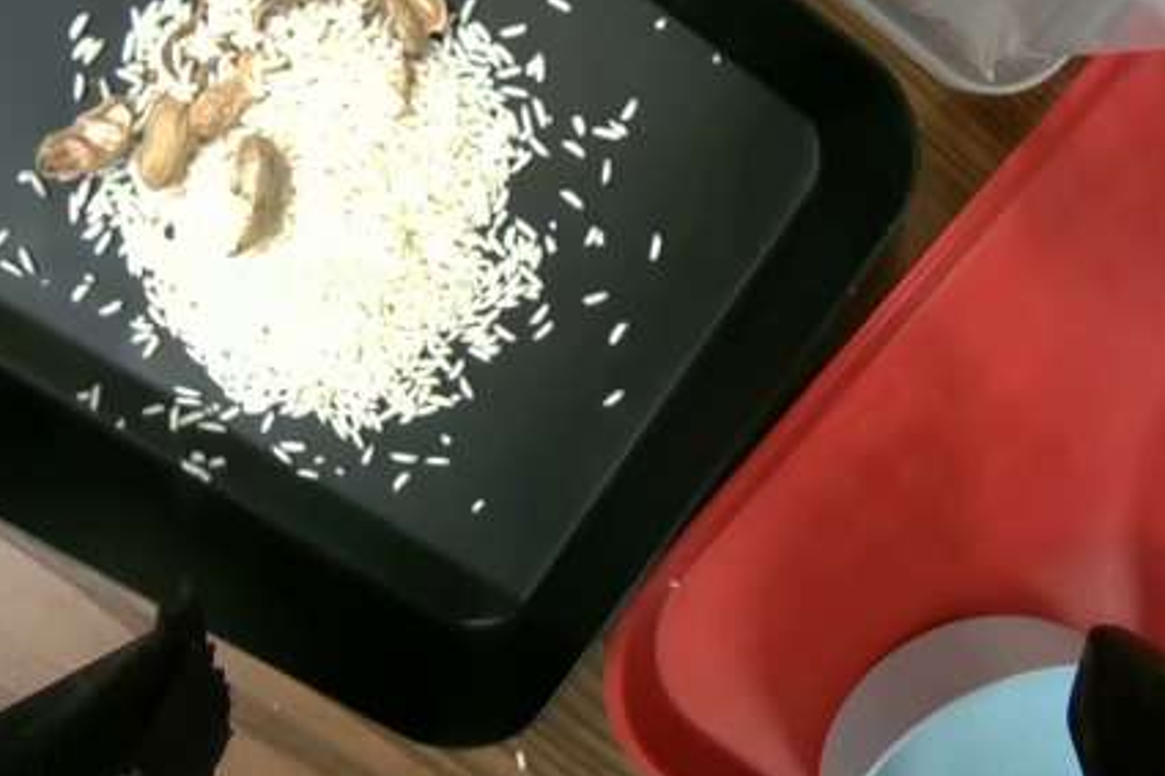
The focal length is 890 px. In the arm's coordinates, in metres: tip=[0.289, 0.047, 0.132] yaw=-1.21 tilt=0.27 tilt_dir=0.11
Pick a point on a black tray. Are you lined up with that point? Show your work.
Black tray: at (412, 601)
Spot straight below the gripper: (609, 383)
Error right in the picture ≈ -0.054 m
Error up in the picture ≈ -0.061 m
Picture right, in the arm's axes = (cos(yaw), sin(yaw)) = (cos(-1.21), sin(-1.21)) = (0.353, -0.936)
Picture up, in the arm's axes = (-sin(yaw), cos(yaw)) = (0.936, 0.353)
Move = error right · picture right + error up · picture up = -0.054 · (0.353, -0.936) + (-0.061) · (0.936, 0.353) = (-0.076, 0.029) m
Target = tip + move = (0.289, 0.047) + (-0.076, 0.029) = (0.213, 0.076) m
Distance to move = √((-0.076)² + 0.029²) = 0.081 m
Lined up (within 0.02 m)? 0.081 ≥ 0.02, so no
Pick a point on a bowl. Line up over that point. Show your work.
Bowl: at (949, 771)
Spot straight below the gripper: (609, 383)
Error right in the picture ≈ 0.102 m
Error up in the picture ≈ -0.121 m
Picture right, in the arm's axes = (cos(yaw), sin(yaw)) = (cos(-1.21), sin(-1.21)) = (0.353, -0.936)
Picture up, in the arm's axes = (-sin(yaw), cos(yaw)) = (0.936, 0.353)
Move = error right · picture right + error up · picture up = 0.102 · (0.353, -0.936) + (-0.121) · (0.936, 0.353) = (-0.077, -0.138) m
Target = tip + move = (0.289, 0.047) + (-0.077, -0.138) = (0.212, -0.091) m
Distance to move = √((-0.077)² + (-0.138)²) = 0.158 m
Already lined up (within 0.02 m)? 0.158 ≥ 0.02, so no
